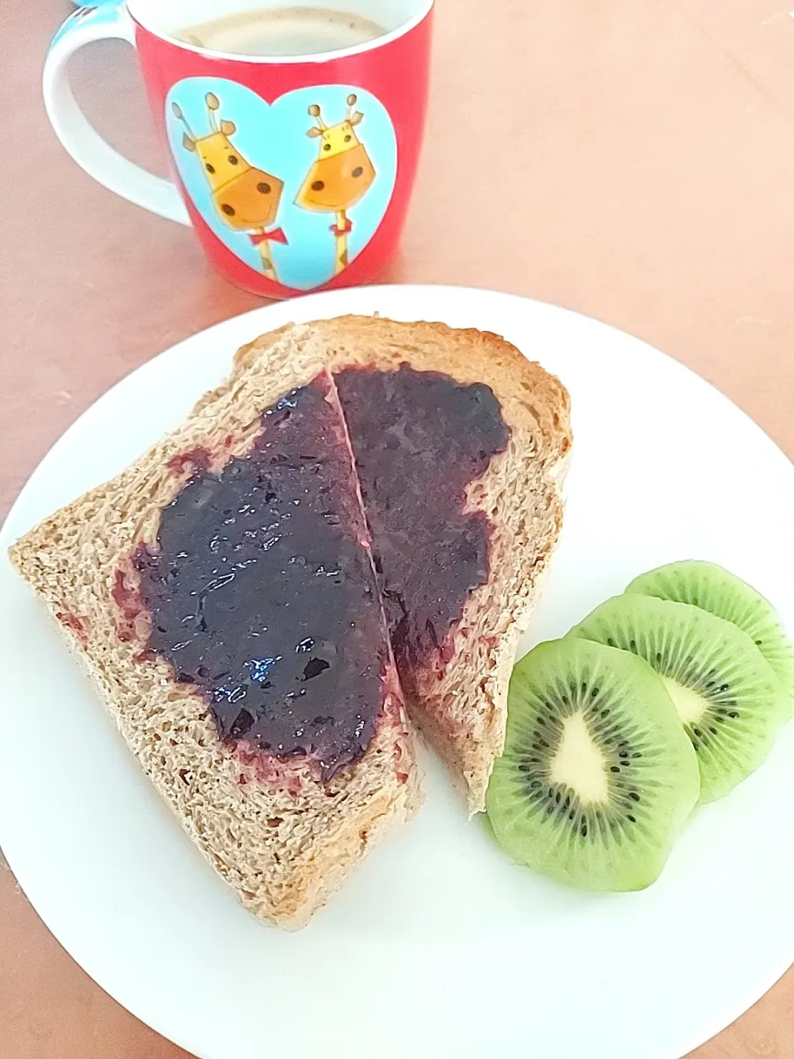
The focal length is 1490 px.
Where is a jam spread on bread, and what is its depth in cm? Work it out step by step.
Location: (314, 564)
Opposite edges: (212, 717), (451, 380)
Apparent span = √((451 − 212)² + (717 − 380)²) = 413 px
Physical span ≈ 8.4 cm
Depth = focal length × physical span / apparent span = 1490 × 8.4 / 413 = 30.3 cm
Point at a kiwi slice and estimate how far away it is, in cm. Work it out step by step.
Location: (590, 767)
Opposite edges: (577, 639), (602, 888)
Apparent span = √((602 − 577)² + (888 − 639)²) = 250 px
Physical span ≈ 4.9 cm
Depth = focal length × physical span / apparent span = 1490 × 4.9 / 250 = 29.2 cm
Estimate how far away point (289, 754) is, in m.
0.288
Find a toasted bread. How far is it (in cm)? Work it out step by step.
Location: (447, 702)
Opposite edges: (193, 838), (460, 333)
Apparent span = √((460 − 193)² + (838 − 333)²) = 571 px
Physical span ≈ 11.6 cm
Depth = focal length × physical span / apparent span = 1490 × 11.6 / 571 = 30.3 cm
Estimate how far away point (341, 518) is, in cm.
30.7
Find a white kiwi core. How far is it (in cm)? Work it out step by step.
Location: (581, 761)
Opposite edges: (567, 717), (592, 804)
Apparent span = √((592 − 567)² + (804 − 717)²) = 91 px
Physical span ≈ 1.8 cm
Depth = focal length × physical span / apparent span = 1490 × 1.8 / 91 = 29.5 cm
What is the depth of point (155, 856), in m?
0.293
